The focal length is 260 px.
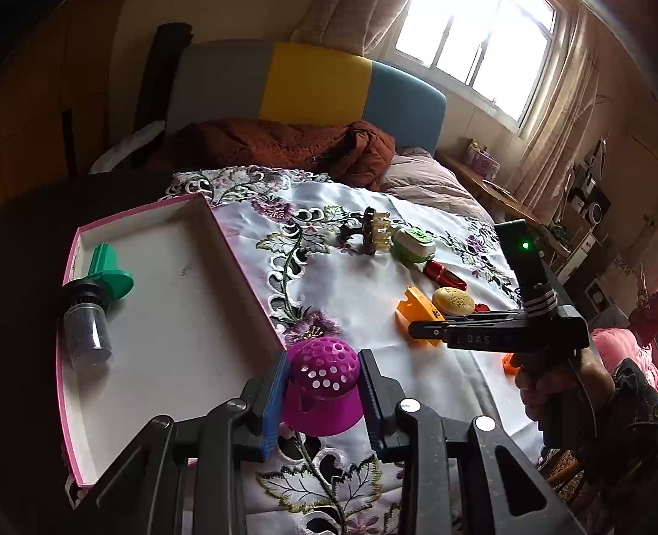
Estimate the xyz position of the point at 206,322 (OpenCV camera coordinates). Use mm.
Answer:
(-108, 47, 205)

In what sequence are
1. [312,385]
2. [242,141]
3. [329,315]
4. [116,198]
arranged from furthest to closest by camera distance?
[242,141], [116,198], [329,315], [312,385]

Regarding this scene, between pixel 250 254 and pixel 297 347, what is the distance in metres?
0.185

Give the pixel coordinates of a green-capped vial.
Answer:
(91, 305)

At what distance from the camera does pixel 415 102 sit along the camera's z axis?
0.861 m

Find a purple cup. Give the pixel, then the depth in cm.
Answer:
(323, 385), 10.1 cm

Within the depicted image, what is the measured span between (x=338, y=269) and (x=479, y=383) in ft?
0.705

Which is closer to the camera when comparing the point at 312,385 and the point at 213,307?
the point at 312,385

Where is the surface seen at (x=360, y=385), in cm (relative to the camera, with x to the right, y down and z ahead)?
(1.4, 5.0, 10.1)

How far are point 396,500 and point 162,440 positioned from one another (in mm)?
180

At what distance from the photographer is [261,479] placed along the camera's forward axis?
0.409 feet

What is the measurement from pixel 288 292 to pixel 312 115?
2.676 feet

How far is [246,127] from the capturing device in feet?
2.263

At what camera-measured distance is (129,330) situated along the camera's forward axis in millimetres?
173

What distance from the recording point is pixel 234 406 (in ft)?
0.233

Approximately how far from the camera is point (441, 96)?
86.5 cm

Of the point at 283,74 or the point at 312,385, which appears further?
the point at 283,74

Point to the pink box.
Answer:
(225, 249)

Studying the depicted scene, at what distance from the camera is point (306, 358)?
0.108m

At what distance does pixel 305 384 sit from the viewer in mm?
103
